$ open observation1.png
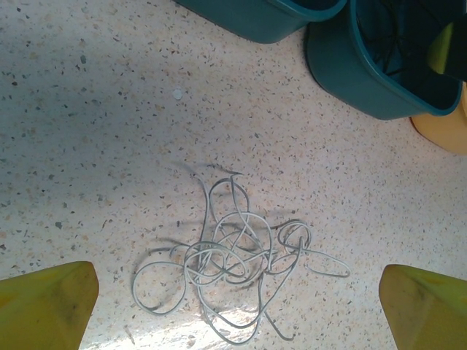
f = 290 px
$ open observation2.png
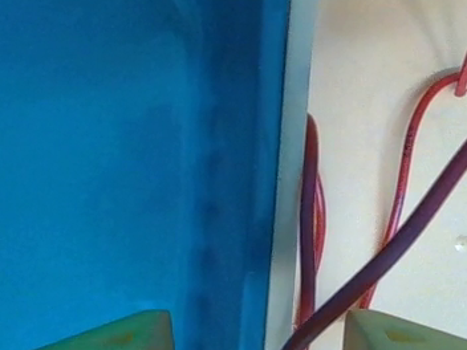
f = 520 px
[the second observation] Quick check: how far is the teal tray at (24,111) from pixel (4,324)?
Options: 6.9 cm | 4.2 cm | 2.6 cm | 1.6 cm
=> 6.9 cm
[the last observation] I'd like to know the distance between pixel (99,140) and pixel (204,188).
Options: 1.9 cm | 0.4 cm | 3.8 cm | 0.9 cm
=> 3.8 cm
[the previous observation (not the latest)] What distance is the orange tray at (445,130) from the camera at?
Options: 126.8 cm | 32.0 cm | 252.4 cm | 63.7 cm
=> 32.0 cm
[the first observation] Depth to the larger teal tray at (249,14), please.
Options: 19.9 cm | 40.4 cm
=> 19.9 cm
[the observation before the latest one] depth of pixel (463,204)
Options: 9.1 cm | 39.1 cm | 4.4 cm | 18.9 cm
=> 39.1 cm
